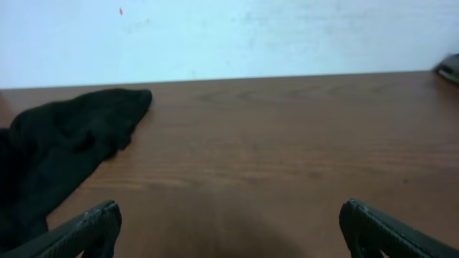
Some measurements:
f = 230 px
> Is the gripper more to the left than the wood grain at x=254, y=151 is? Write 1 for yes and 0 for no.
1
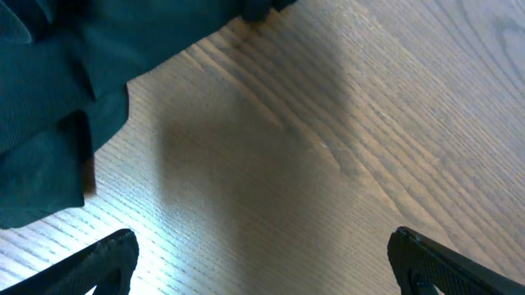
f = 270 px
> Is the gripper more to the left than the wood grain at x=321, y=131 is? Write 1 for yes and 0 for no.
1
